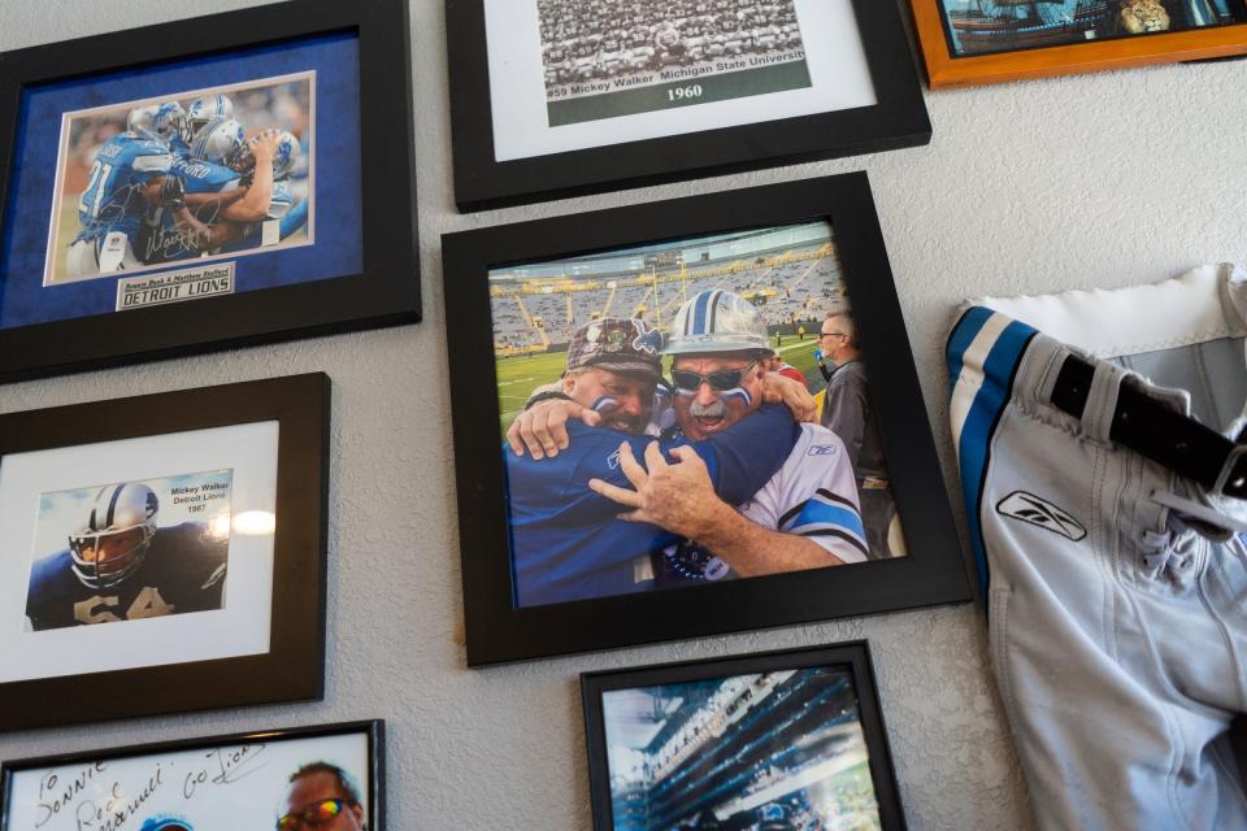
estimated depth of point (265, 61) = 126.5 cm
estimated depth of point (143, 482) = 111.6 cm
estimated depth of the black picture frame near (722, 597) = 101.1 cm
